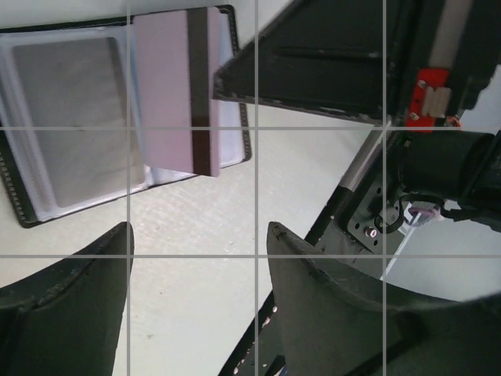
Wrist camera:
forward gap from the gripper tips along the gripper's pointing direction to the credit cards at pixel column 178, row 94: 3.0 inches.
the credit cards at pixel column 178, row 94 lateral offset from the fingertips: Left by 0.4 inches.
